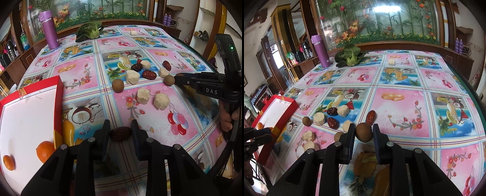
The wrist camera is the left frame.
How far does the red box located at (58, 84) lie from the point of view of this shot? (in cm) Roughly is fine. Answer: Along the camera's viewing axis, the red box located at (58, 84) is 14 centimeters out.
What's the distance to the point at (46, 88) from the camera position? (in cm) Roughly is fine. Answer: The point at (46, 88) is at a depth of 15 centimeters.
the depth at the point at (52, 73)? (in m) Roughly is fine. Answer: The point at (52, 73) appears at a camera distance of 0.20 meters.
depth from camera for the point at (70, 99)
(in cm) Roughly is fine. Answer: In this image, the depth of the point at (70, 99) is roughly 15 centimeters.
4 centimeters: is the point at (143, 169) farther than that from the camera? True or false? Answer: true
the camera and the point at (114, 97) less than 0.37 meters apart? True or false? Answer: true
